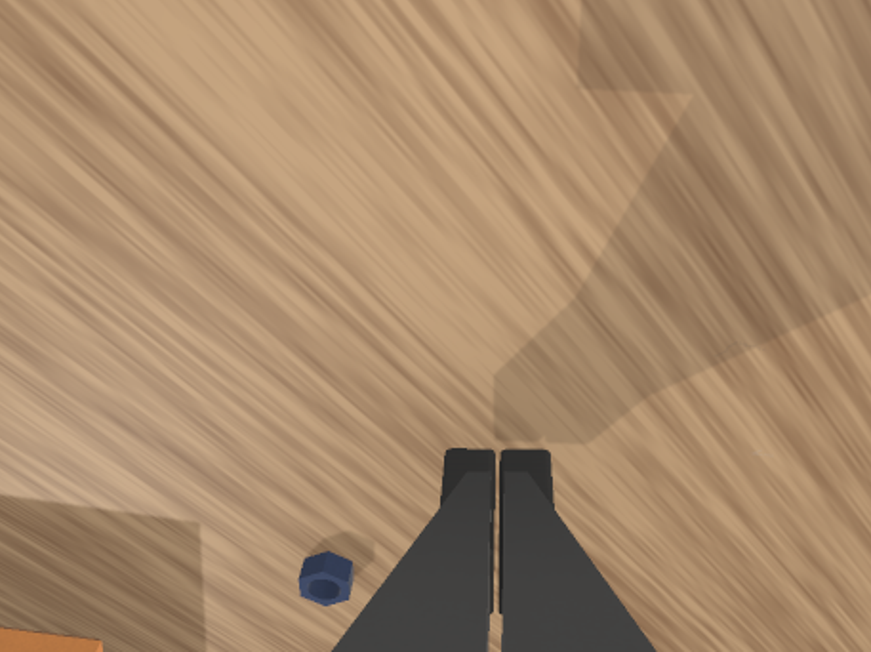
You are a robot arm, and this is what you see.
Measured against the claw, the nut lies left.
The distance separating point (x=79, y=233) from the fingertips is 3 inches.
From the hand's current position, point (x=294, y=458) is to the left.
